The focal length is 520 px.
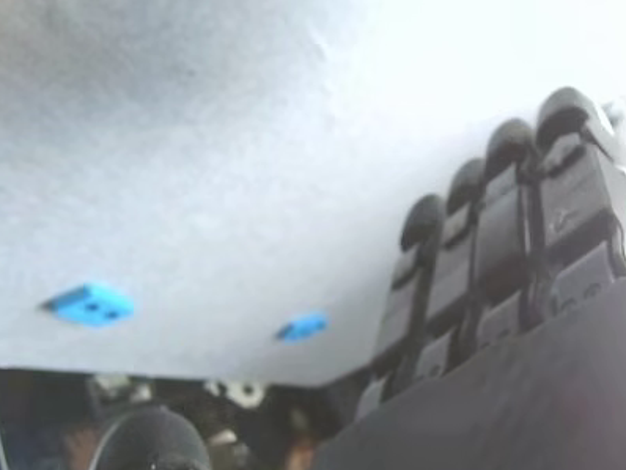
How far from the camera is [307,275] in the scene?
1.426 ft

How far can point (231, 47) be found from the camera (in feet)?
0.67

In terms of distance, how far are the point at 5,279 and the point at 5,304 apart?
27mm

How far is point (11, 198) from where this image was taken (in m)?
0.24

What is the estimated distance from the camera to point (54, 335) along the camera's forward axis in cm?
35.9

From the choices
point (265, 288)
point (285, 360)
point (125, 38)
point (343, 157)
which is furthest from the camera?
point (285, 360)

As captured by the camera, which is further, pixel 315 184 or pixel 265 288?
pixel 265 288

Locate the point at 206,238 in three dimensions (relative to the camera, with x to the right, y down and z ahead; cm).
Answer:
(-6.0, 0.3, 32.0)

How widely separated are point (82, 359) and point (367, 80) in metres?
0.30

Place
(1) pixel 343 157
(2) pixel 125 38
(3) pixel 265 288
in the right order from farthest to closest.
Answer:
(3) pixel 265 288
(1) pixel 343 157
(2) pixel 125 38

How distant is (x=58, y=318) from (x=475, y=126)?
0.28 metres

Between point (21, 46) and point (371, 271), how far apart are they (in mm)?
356

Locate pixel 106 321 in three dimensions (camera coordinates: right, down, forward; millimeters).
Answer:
(-126, 55, 350)

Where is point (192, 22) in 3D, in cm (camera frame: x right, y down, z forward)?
(-3.8, -6.9, 19.0)

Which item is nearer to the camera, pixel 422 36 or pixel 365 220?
pixel 422 36

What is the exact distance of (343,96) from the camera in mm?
251

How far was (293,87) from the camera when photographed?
9.21 inches

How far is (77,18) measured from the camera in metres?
0.18

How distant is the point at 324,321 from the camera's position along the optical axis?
23.07 inches

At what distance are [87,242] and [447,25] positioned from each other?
0.655ft

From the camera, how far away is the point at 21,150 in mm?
215

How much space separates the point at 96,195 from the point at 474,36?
0.18 m

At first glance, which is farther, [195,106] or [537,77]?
[537,77]
